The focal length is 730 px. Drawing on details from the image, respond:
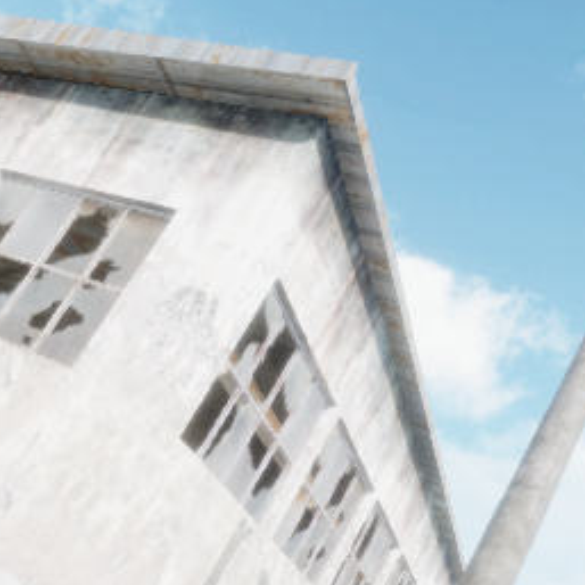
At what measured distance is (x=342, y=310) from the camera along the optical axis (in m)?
12.3

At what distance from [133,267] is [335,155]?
8751 mm

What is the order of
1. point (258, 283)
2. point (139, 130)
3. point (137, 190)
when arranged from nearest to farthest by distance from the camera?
point (258, 283) < point (137, 190) < point (139, 130)

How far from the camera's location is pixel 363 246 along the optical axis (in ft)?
40.4

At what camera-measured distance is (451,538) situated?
22.9 m

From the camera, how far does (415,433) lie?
1745 cm

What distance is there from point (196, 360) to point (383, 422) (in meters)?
7.32

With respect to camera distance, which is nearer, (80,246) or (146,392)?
(146,392)

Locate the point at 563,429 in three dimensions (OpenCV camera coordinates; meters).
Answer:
(2.18, 1.14, 6.08)

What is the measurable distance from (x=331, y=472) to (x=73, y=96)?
15482 mm

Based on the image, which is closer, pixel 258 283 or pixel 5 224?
pixel 258 283

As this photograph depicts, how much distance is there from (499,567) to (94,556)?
4869 millimetres

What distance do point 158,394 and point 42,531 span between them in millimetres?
2081

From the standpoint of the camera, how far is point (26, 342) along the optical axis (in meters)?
29.7

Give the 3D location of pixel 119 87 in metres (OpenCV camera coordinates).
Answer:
(-2.80, -3.14, 12.26)

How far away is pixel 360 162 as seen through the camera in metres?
10.7

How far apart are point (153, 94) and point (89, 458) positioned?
6091mm

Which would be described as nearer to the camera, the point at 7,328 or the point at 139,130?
the point at 139,130

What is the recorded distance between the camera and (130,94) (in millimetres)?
11968

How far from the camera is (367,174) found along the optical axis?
1082 cm

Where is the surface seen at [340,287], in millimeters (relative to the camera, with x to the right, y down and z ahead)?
(715, 1, 11992)

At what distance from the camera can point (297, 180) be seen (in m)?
10.1

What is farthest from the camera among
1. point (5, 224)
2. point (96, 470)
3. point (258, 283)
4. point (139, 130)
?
point (5, 224)
